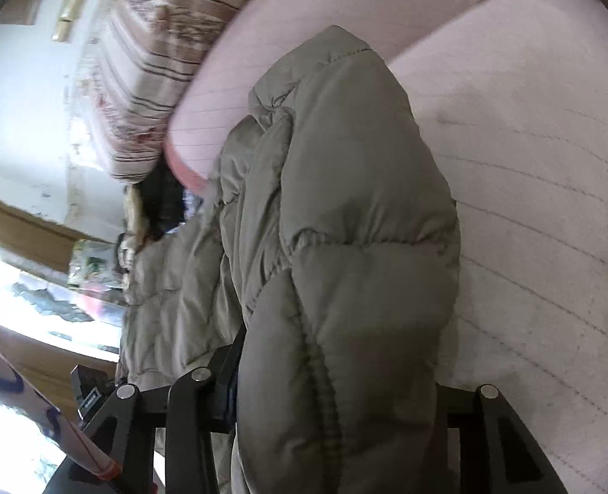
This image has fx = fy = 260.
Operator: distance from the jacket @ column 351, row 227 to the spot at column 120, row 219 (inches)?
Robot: ~52.3 in
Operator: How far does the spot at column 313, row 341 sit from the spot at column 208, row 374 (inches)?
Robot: 1.5 in
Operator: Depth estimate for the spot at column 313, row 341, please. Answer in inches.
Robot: Roughly 2.6 in from the viewpoint.
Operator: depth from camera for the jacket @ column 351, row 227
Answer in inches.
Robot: It's about 3.0 in away.
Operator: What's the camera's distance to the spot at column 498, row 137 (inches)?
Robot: 5.2 in, roughly.
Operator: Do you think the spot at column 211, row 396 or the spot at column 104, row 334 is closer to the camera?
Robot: It looks like the spot at column 211, row 396 is nearer.
